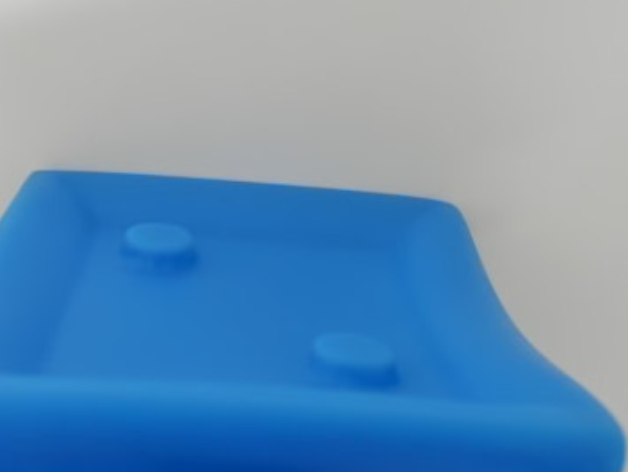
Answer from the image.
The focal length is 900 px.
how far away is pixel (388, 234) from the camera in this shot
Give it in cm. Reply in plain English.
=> The distance between the lens and pixel (388, 234) is 10.1cm.
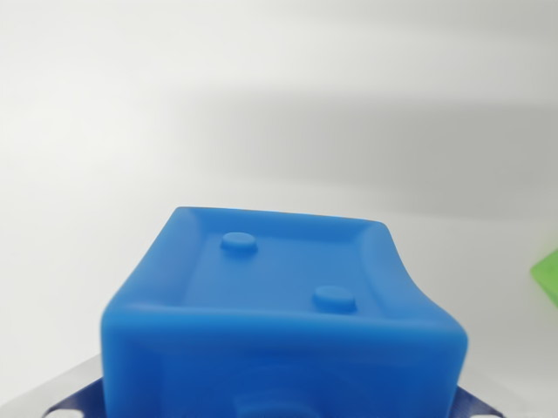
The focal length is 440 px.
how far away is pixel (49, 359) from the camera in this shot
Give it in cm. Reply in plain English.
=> The distance between the lens and pixel (49, 359) is 28.0cm.
